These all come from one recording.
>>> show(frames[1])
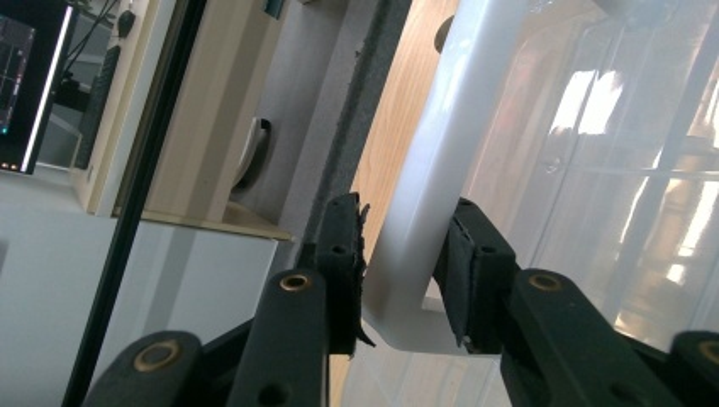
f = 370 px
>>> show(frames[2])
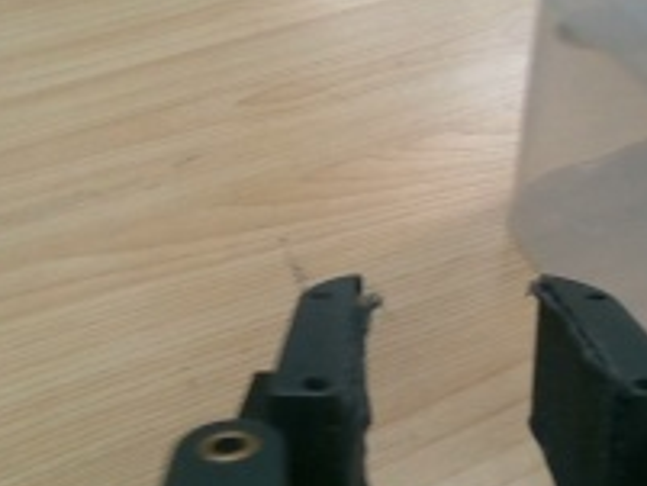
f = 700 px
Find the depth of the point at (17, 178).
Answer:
0.9 feet.
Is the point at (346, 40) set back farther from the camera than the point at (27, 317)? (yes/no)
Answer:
Yes.
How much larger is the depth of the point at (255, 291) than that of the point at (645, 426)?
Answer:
0.5 feet.
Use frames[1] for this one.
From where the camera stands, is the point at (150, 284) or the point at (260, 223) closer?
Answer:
The point at (150, 284).
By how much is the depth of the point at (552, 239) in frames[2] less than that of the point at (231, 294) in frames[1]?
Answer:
4.1 feet.
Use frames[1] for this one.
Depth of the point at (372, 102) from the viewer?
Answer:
4.6 feet.
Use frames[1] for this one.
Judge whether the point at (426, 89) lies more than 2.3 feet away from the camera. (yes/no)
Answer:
No.
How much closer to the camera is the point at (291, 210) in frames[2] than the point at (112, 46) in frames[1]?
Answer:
3.6 feet.
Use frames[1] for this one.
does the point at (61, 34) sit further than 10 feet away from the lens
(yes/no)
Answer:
No.
